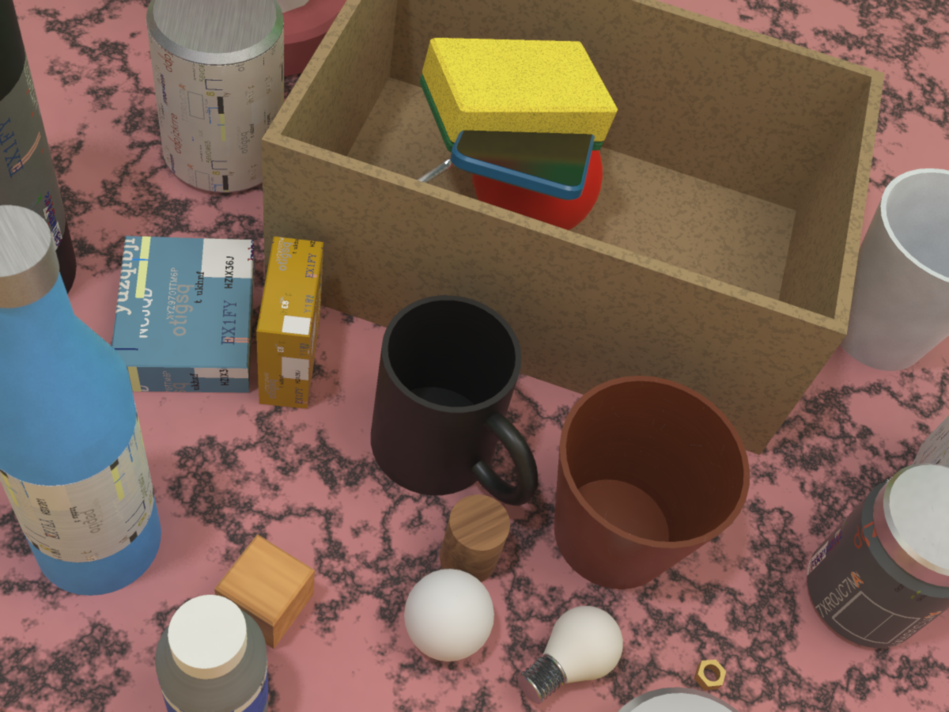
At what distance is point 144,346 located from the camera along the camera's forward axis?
59.1 cm

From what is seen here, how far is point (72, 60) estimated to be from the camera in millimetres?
733

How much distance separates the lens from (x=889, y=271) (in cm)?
61.9

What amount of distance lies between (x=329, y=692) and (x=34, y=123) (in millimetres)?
304

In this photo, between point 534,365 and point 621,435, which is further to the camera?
point 534,365

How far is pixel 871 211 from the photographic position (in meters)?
0.759

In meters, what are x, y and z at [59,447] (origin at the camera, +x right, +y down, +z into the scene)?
(-0.157, 0.035, 0.426)

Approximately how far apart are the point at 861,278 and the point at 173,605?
1.365ft

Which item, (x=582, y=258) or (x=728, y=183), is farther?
(x=728, y=183)

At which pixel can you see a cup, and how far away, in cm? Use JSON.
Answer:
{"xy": [897, 282], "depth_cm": 61.7}

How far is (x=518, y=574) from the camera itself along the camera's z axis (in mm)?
577

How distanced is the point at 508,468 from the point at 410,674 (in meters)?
0.125

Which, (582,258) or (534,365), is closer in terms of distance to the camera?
(582,258)

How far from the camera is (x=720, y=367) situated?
58.7 centimetres

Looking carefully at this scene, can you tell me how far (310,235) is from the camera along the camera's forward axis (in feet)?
1.984

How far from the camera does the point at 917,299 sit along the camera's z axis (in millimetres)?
616

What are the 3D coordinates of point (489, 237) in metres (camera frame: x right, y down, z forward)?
(0.008, -0.059, 0.562)

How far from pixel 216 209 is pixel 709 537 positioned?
1.172 ft
